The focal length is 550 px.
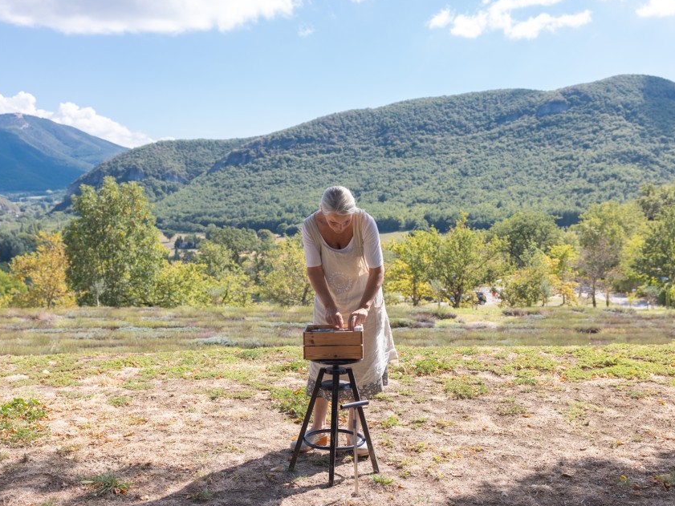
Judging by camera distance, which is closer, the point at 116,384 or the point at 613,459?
the point at 613,459

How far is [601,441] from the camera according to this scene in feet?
19.1

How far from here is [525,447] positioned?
567 centimetres

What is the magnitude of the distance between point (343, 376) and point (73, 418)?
3.44 meters

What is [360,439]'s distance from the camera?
5071 millimetres

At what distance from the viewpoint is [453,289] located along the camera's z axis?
37.4m

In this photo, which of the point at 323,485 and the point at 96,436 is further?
the point at 96,436

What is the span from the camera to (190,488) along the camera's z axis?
4566mm

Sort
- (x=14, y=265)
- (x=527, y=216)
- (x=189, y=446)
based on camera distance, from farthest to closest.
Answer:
(x=527, y=216)
(x=14, y=265)
(x=189, y=446)

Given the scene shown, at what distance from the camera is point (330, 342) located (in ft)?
13.9

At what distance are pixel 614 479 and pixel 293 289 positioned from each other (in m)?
38.1

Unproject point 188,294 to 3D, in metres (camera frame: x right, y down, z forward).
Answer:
(-9.73, 2.73, 35.71)

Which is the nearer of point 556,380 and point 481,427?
point 481,427

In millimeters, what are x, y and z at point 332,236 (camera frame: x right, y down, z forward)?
(-41, -143, 4687)

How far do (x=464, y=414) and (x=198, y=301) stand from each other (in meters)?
34.3

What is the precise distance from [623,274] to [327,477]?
162ft

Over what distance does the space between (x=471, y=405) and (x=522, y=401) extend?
73 cm

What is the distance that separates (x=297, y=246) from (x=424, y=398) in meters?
36.8

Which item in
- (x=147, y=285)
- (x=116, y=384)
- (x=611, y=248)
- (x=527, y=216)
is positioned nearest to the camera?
(x=116, y=384)

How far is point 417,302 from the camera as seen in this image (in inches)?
1504

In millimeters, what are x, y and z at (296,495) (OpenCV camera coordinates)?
(-332, 1969, 4438)

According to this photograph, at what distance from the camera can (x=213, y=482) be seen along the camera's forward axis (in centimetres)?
469

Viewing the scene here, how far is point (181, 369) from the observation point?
29.2 feet
